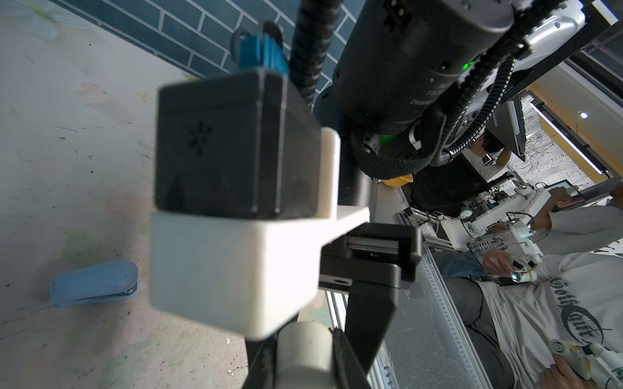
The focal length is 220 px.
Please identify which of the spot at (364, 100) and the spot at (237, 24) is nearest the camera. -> the spot at (364, 100)
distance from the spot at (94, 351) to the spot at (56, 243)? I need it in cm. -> 11.0 cm
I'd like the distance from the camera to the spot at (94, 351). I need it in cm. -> 20.3 cm
